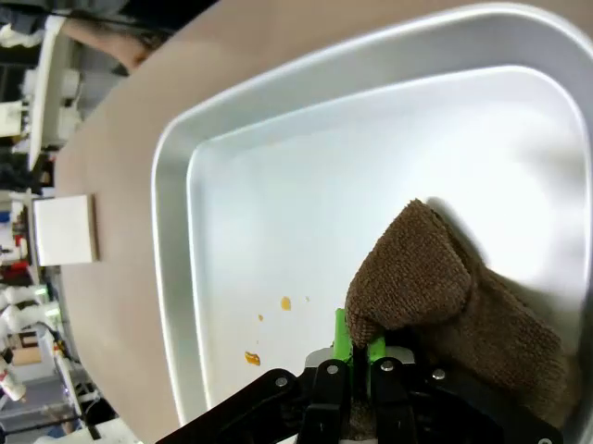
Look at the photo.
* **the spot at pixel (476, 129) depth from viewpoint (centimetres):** 11.9
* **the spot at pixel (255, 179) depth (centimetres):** 20.9
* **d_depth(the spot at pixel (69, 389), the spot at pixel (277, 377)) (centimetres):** 172.1
